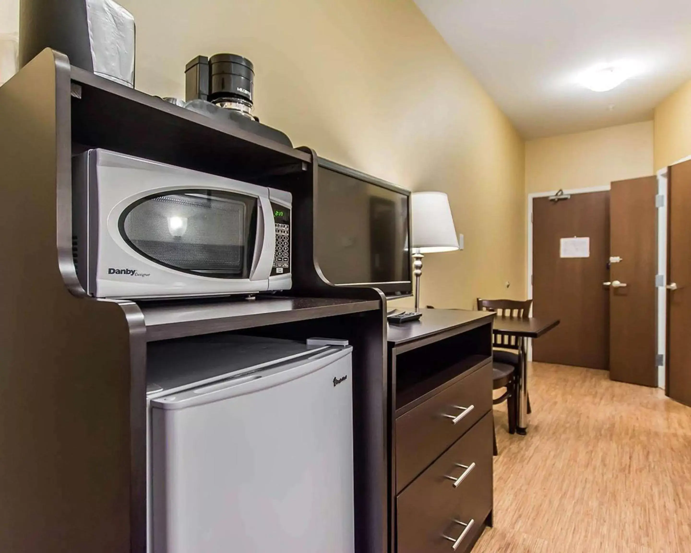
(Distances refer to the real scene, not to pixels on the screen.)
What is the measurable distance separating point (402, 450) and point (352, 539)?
255 millimetres

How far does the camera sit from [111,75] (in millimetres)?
709

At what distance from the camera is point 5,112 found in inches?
26.7

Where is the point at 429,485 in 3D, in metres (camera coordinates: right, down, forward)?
(0.25, 0.63, 1.27)

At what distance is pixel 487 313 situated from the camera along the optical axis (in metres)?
1.76

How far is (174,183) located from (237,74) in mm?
406

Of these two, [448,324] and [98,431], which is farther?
[448,324]

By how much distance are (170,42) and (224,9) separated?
0.87 ft

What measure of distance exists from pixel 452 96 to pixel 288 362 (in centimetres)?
276

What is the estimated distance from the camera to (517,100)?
3900 mm

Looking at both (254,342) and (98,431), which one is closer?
(98,431)

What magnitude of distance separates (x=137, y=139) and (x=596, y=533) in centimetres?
216

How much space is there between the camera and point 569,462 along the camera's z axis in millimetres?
2387

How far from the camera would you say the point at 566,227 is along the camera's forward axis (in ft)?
15.6

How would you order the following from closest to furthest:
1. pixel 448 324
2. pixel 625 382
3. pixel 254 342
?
pixel 254 342 < pixel 448 324 < pixel 625 382

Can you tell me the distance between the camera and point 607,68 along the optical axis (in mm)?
3266

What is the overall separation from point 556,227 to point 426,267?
2.96m

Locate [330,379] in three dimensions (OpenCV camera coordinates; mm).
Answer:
(-31, 208, 860)

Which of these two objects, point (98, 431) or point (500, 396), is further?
point (500, 396)

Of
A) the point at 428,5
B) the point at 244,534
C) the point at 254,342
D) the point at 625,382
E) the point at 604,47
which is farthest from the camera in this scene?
the point at 625,382

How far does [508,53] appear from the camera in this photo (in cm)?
307

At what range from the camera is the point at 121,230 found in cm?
69

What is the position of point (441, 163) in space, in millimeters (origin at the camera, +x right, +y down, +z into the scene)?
(630, -740, 2793)
